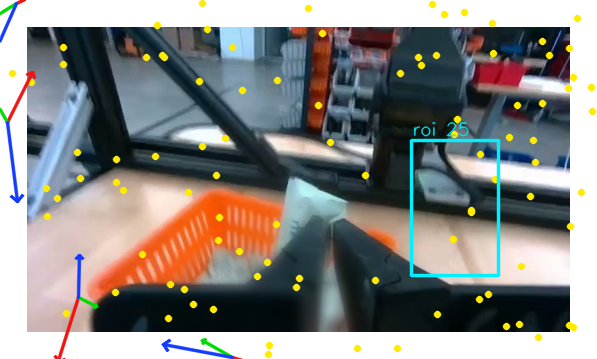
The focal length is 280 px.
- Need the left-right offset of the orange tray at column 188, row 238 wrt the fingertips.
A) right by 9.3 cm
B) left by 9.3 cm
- B) left by 9.3 cm
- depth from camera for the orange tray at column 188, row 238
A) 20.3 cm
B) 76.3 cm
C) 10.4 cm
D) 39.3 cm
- A) 20.3 cm
